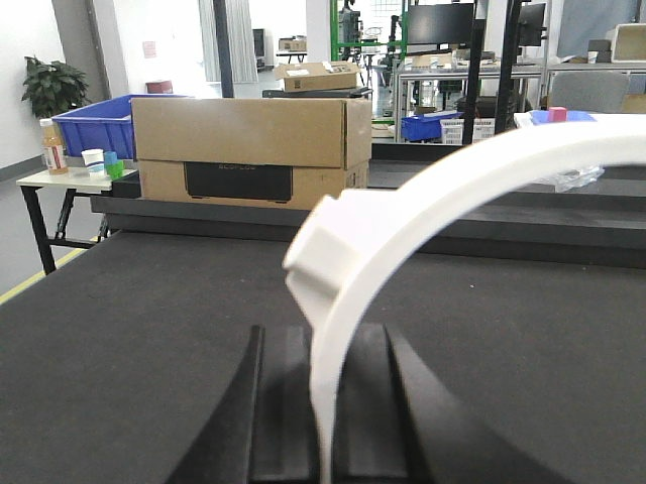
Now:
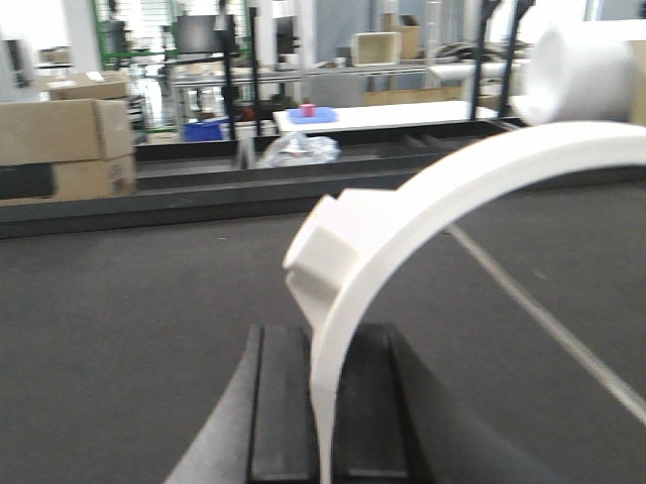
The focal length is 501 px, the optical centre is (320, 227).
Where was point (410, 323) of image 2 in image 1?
[525, 372]
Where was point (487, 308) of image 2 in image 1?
[622, 360]
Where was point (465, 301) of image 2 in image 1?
[594, 349]
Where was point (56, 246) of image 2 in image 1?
[132, 246]
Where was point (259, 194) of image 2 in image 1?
hidden
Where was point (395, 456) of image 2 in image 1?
on the gripper
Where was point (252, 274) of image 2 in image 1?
hidden
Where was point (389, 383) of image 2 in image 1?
on the gripper
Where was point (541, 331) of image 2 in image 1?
out of view
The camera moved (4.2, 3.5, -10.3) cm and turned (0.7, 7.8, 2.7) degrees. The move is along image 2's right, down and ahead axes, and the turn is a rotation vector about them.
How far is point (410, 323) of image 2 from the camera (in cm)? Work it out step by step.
Match in image 1: (525, 372)
Lens distortion: small
Without the rotation = (525, 372) rotated by (-0.7, -7.8, -2.7) degrees = (456, 364)
Shift in x = 456 - 410 = 46 px
Pixels from centre = 456 - 320 = 136 px
Depth = (focal length · move right - pixels from centre · move ahead) / shift = (501 · 4.2 - 136 · (-10.3)) / 46 = (2104.2 - (-1400.8)) / 46 = 3505 / 46 = 76.2 cm
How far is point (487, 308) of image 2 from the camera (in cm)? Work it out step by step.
Match in image 1: (622, 360)
Lens distortion: small
Without the rotation = (622, 360) rotated by (-0.7, -7.8, -2.7) degrees = (542, 345)
Shift in x = 542 - 487 = 55 px
Pixels from centre = 542 - 320 = 222 px
Depth = (focal length · move right - pixels from centre · move ahead) / shift = (501 · 4.2 - 222 · (-10.3)) / 55 = (2104.2 - (-2286.6)) / 55 = 4390.8 / 55 = 79.8 cm
